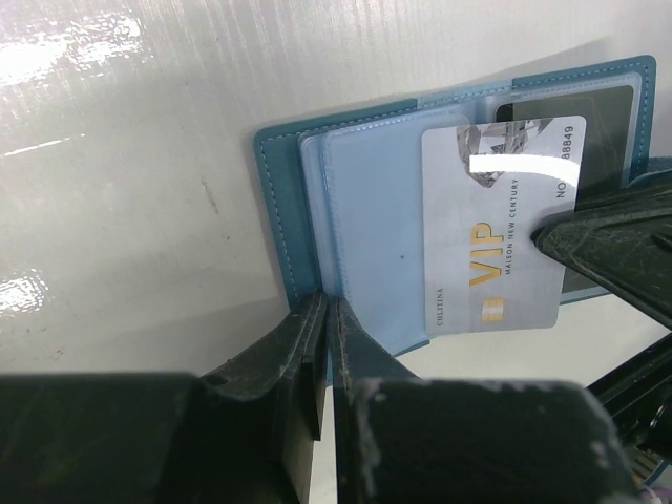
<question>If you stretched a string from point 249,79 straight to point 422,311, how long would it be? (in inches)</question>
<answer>roughly 4.1in</answer>
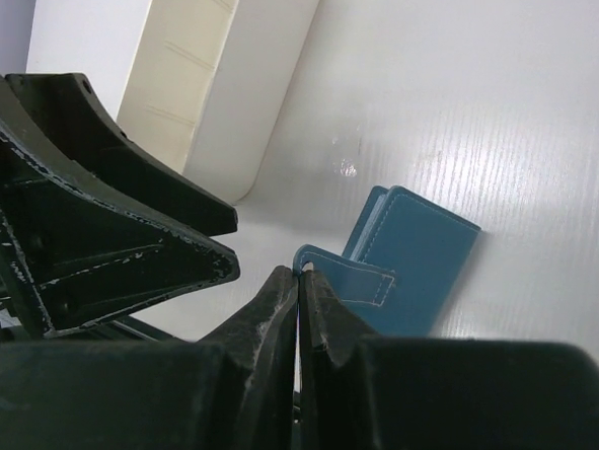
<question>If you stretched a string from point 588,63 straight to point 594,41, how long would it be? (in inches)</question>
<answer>roughly 0.5in</answer>
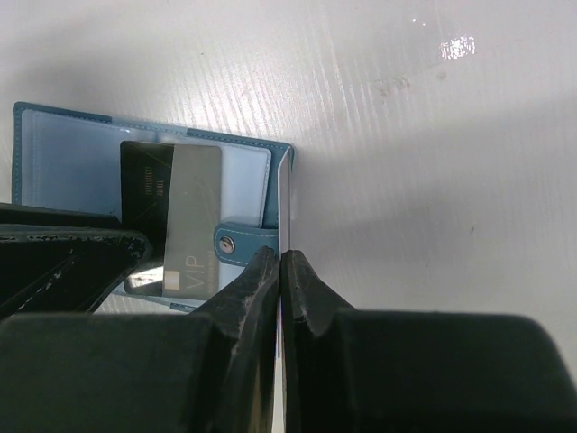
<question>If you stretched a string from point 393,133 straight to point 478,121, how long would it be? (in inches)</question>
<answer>roughly 1.7in</answer>
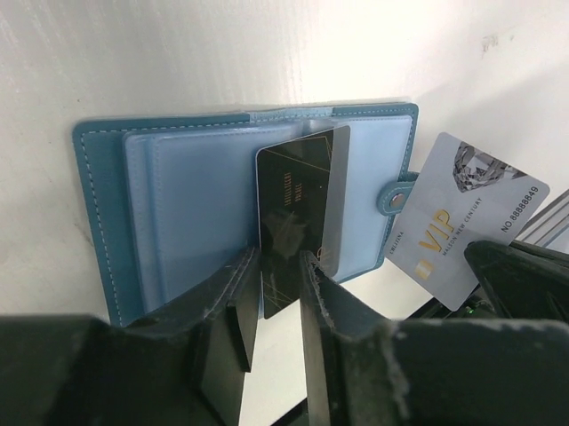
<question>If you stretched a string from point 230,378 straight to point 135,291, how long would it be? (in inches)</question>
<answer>roughly 2.5in</answer>
